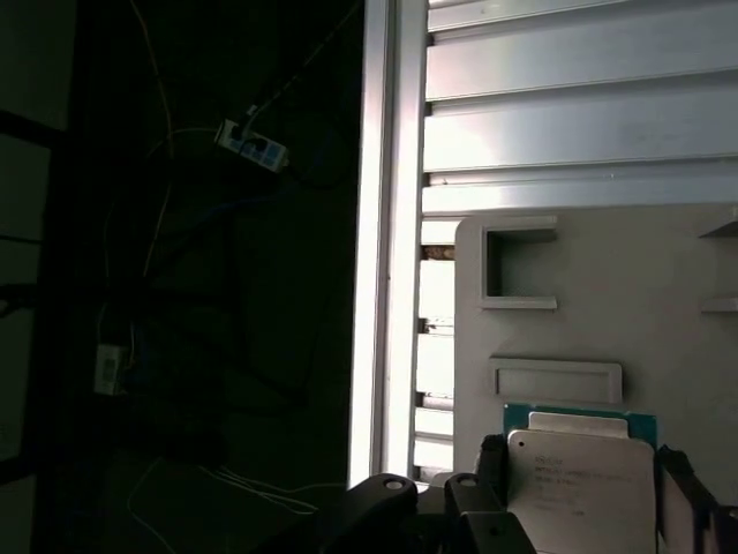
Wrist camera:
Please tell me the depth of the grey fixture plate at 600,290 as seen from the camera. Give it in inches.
7.9 in
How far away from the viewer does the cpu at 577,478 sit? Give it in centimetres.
13.8 cm
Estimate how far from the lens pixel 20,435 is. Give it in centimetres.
114.4 cm
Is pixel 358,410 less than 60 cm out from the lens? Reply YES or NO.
YES
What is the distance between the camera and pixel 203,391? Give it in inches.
43.0 in
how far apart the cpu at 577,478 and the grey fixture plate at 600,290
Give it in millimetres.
94 mm
